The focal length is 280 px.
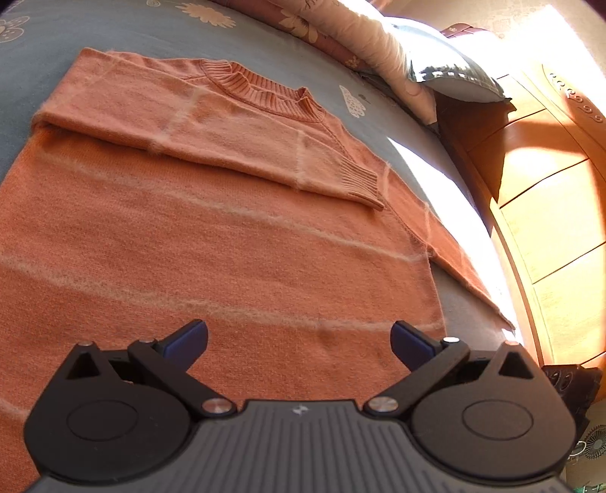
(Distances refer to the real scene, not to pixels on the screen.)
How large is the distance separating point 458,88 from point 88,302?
1.062 m

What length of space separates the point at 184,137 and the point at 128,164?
0.210 feet

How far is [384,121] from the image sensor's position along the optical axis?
60.7 centimetres

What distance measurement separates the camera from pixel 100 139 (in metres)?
0.180

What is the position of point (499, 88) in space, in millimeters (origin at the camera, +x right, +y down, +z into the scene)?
(722, -604, 692)

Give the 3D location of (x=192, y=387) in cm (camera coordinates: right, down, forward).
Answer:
(-2.9, 3.6, 6.7)

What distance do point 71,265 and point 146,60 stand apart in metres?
0.289

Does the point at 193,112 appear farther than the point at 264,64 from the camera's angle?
No

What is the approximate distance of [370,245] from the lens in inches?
11.99

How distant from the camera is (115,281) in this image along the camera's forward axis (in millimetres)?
149

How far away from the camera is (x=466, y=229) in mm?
583

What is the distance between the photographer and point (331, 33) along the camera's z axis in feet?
2.051

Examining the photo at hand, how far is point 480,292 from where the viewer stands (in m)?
0.433

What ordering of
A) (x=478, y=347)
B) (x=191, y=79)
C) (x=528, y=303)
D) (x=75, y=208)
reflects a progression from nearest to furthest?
(x=75, y=208) < (x=191, y=79) < (x=478, y=347) < (x=528, y=303)

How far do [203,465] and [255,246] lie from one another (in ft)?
0.623

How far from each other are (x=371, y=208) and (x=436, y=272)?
0.485ft

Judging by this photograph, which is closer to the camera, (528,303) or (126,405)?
(126,405)

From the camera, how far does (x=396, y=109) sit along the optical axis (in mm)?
761

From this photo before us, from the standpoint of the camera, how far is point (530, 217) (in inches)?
23.81

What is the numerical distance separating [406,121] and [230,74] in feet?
2.095

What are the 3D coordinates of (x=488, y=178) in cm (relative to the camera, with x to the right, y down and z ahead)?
(61.0, -25.1, 74.0)

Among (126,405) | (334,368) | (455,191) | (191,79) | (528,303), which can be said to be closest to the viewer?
(126,405)
